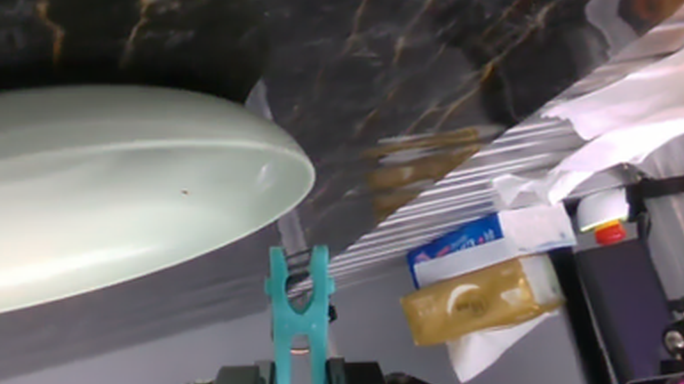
Looking at this photo, what's the depth of the point at (560,4), in metres? 0.278 meters
Which one is closer up, the point at (359,351) or the pale green plate at (7,207)? The pale green plate at (7,207)
In three-dimensional space, how far apart are the point at (48,16) and the pale green plate at (7,207), in metres? 0.138 meters
So which is further, the point at (48,16) or the point at (295,43)? The point at (295,43)
camera-to-point at (86,331) minus camera-to-point at (103,79), in metres? 0.487 meters
Estimate the camera's range to the point at (190,240). Use metres. 0.352 meters
What is the Euclidean distance between the point at (86,331) and the point at (560,4), in metres? 0.563 meters
How far apart are the point at (359,351) and the point at (295,43) in real space, point to point, in metres? 0.843 meters
